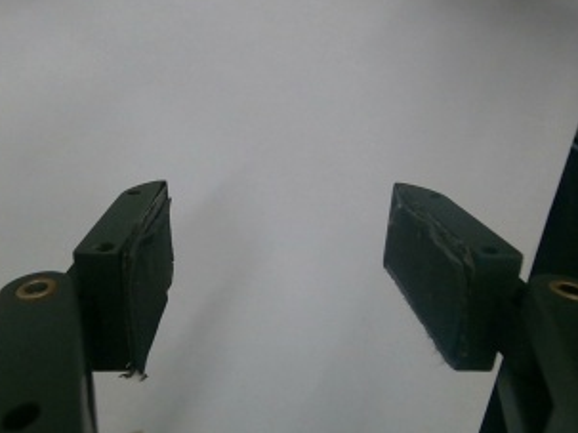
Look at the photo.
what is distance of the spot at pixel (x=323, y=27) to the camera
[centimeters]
Estimated at 25.2 centimeters.
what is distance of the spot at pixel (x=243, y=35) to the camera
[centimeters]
Estimated at 23.0 centimeters.
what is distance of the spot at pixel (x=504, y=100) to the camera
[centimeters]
Estimated at 27.5 centimeters.
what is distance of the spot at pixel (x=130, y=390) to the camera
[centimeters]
Estimated at 14.3 centimeters.
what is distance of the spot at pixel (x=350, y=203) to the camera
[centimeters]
Estimated at 20.6 centimeters.
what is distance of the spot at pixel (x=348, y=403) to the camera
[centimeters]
Estimated at 16.5 centimeters.
